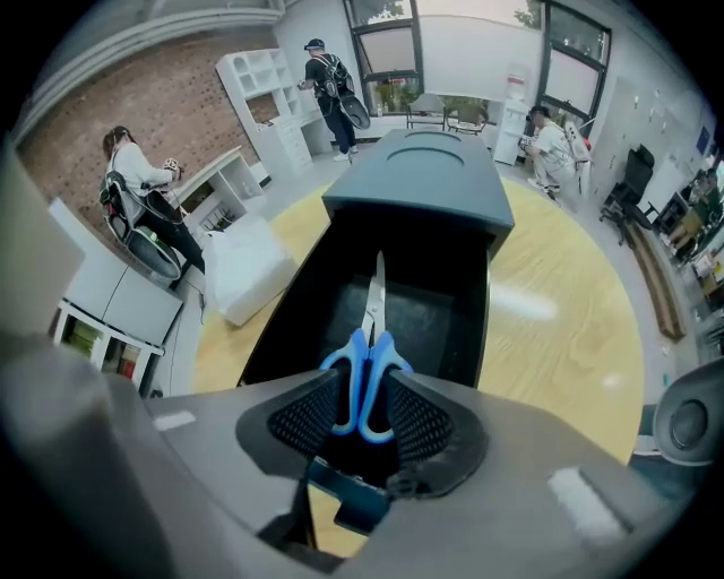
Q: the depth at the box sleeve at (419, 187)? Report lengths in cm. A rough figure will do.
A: about 12 cm
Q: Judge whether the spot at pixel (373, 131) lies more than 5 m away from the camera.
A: no
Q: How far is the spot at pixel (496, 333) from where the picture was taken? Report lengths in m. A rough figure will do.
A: about 0.13 m
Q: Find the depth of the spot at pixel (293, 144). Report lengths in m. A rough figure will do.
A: about 1.69 m
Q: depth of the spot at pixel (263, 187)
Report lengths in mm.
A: about 2060 mm
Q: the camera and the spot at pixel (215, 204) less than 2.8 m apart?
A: yes
